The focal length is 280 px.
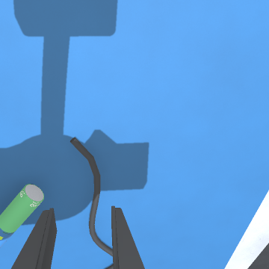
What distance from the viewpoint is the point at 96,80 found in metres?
0.186

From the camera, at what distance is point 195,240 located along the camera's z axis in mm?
272

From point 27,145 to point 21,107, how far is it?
1.19 inches

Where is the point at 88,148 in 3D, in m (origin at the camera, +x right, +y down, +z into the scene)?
(-0.036, 0.011, 0.209)

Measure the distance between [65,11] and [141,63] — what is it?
5.8 cm

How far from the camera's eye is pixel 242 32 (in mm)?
186

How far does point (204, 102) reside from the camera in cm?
20.5

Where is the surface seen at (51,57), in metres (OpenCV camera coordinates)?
(-0.054, -0.050, 0.175)

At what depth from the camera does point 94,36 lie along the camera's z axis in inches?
6.81

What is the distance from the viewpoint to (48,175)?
0.216m

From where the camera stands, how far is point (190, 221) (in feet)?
0.851

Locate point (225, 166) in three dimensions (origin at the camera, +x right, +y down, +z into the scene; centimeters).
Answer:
(7.4, 2.6, 23.5)

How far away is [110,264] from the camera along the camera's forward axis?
0.273 m

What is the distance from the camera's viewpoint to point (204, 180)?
23.9cm
